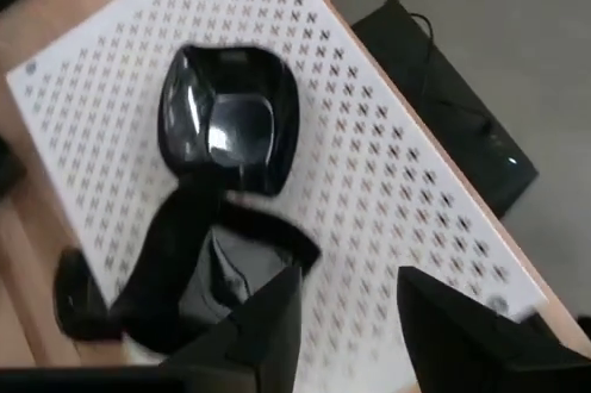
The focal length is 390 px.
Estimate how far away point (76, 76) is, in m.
0.269
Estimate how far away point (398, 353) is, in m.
0.205
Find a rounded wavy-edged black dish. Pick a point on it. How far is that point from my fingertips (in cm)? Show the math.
Where the fingertips would meet: pixel (355, 280), depth ~ 10.9 cm
Rounded wavy-edged black dish: pixel (230, 108), depth ~ 21.4 cm
Ahead = object depth - fingertip depth = 21.4 - 10.9 = 10.5 cm
Right of the fingertips ~ -5.9 cm
Down from the fingertips ~ -7.7 cm
Total distance = sqrt(ahead**2 + right**2 + down**2) = sqrt(10.5**2 + (-5.9)**2 + (-7.7)**2) = 14.3 cm
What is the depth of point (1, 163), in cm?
40.7
